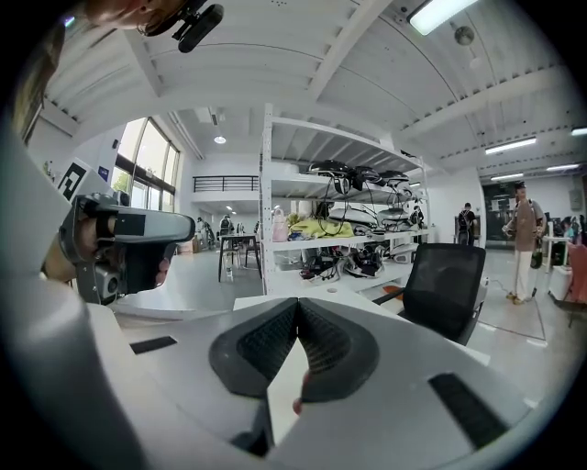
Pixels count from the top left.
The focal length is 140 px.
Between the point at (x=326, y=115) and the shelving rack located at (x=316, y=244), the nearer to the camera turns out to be the shelving rack located at (x=316, y=244).
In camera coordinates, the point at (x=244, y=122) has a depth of 4.49 meters.
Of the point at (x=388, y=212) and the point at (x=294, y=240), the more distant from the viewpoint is the point at (x=388, y=212).
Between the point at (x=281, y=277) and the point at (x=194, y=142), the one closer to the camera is the point at (x=281, y=277).
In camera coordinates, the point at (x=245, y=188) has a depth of 6.55 meters.
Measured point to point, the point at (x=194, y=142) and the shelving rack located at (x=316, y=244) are 7.19 meters apart.
